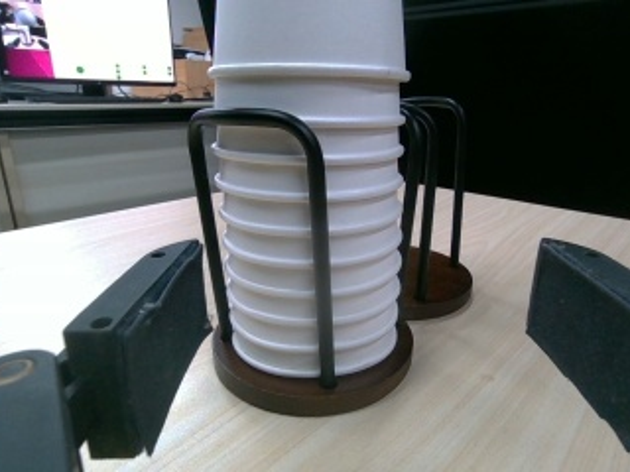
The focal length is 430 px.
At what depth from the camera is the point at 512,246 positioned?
1.311 feet

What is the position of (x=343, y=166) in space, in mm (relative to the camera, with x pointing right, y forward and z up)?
(11, 164, 27)

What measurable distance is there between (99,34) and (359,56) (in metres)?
1.646

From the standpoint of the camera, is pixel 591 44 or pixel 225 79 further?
pixel 591 44

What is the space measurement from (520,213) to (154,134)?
1.349 m

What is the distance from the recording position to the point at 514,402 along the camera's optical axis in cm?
19.5

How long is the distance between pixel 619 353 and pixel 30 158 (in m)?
1.518

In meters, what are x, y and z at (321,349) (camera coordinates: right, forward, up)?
(0.003, 0.179, -0.047)

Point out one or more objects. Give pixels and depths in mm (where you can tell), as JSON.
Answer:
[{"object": "black wire holder", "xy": [312, 388]}, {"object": "top cup", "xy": [306, 34], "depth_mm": 151}]

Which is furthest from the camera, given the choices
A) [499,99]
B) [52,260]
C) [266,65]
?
[499,99]

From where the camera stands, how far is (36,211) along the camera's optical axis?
1.313 meters

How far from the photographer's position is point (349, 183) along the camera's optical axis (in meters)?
0.166

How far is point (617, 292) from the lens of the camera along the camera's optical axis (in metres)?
0.065

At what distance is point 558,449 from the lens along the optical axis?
0.168 metres

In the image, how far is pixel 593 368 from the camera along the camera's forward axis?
70mm

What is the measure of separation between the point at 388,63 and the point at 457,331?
162 mm

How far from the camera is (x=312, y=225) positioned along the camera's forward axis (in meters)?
0.161
